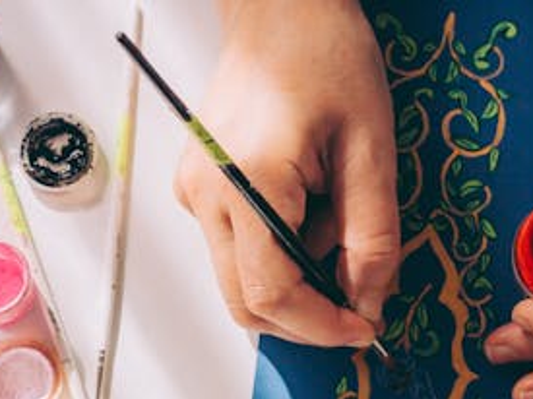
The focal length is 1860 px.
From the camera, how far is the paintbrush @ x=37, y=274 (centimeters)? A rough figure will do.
72 centimetres

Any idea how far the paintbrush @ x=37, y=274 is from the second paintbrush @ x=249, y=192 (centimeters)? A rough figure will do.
12 centimetres

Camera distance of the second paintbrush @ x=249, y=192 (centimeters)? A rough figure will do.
63 centimetres

